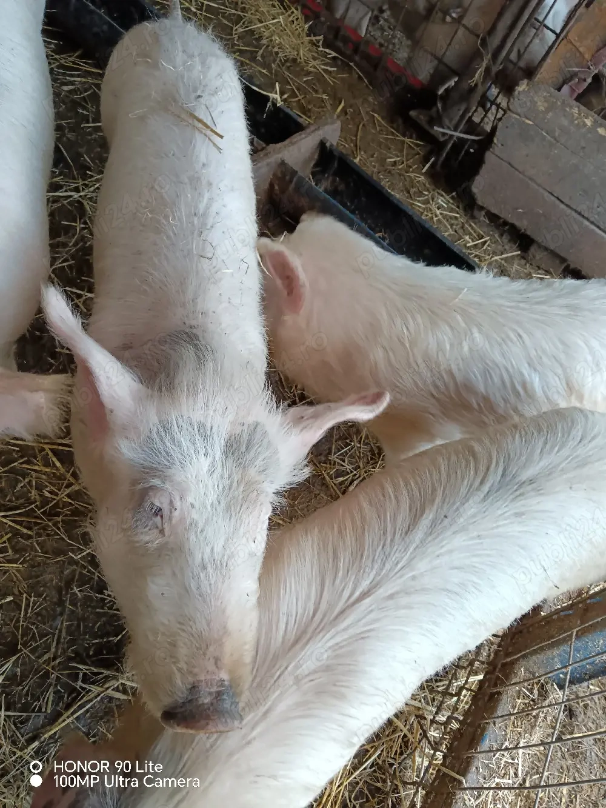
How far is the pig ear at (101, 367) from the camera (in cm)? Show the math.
Edges: (48, 284), (132, 424)
Actual size: about 15.7 cm
Size in the image = sqrt((132 - 48)^2 + (424 - 284)^2) = 163 px
Focal length: about 630 px
Depth = focal length * actual size / size in the image = 630 * 15.7 / 163 = 60.7 cm
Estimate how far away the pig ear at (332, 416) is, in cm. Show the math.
Edges: (292, 438), (382, 392)
Actual size: about 10.4 cm
Size in the image = sqrt((382 - 292)^2 + (438 - 392)^2) = 101 px
Depth = focal length * actual size / size in the image = 630 * 10.4 / 101 = 64.9 cm
